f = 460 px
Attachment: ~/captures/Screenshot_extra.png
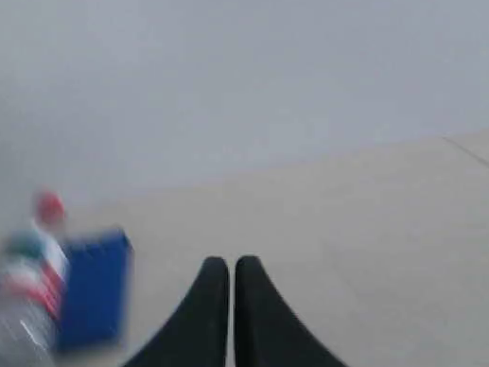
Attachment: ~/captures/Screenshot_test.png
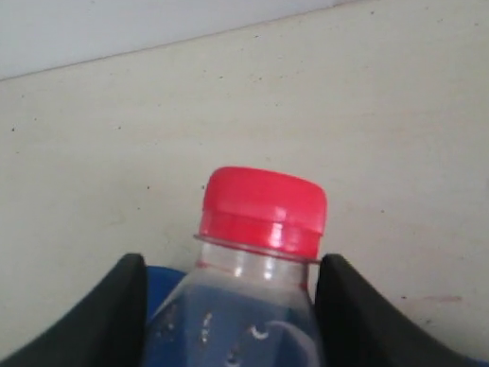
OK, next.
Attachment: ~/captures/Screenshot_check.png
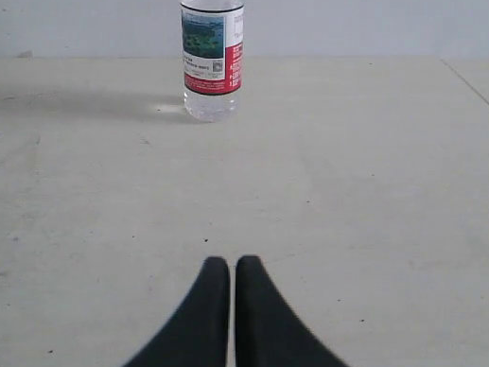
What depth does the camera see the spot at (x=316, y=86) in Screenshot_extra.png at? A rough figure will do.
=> The distance from the camera to the spot at (x=316, y=86) in Screenshot_extra.png is 0.64 metres.
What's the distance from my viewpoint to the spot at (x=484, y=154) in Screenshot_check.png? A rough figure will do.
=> The distance between the lens and the spot at (x=484, y=154) in Screenshot_check.png is 0.48 metres.
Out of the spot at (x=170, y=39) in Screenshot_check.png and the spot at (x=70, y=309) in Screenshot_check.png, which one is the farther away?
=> In terms of distance to the camera, between the spot at (x=170, y=39) in Screenshot_check.png and the spot at (x=70, y=309) in Screenshot_check.png the larger belongs to the spot at (x=170, y=39) in Screenshot_check.png.
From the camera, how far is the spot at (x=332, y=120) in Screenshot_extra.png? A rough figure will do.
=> Seen from the camera, the spot at (x=332, y=120) in Screenshot_extra.png lies at a depth of 0.67 metres.
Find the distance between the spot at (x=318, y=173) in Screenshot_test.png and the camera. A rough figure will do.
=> The spot at (x=318, y=173) in Screenshot_test.png has a depth from the camera of 0.17 metres.
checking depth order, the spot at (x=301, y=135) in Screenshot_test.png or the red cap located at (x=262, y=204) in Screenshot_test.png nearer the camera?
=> Between the red cap located at (x=262, y=204) in Screenshot_test.png and the spot at (x=301, y=135) in Screenshot_test.png, the nearer to the camera turns out to be the red cap located at (x=262, y=204) in Screenshot_test.png.
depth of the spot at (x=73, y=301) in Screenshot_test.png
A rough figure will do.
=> Along the camera's viewing axis, the spot at (x=73, y=301) in Screenshot_test.png is 0.25 metres out.
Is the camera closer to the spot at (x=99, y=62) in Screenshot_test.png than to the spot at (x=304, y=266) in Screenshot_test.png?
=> Nope.
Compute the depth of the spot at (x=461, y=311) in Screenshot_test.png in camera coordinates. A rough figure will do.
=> Along the camera's viewing axis, the spot at (x=461, y=311) in Screenshot_test.png is 0.13 metres out.
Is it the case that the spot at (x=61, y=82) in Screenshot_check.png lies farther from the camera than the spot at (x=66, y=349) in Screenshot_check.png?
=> Yep.
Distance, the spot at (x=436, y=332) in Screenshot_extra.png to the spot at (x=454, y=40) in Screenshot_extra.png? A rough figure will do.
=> The real-world distance between the spot at (x=436, y=332) in Screenshot_extra.png and the spot at (x=454, y=40) in Screenshot_extra.png is approximately 0.42 metres.
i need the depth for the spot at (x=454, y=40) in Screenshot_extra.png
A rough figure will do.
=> The spot at (x=454, y=40) in Screenshot_extra.png sits 0.63 metres from the camera.
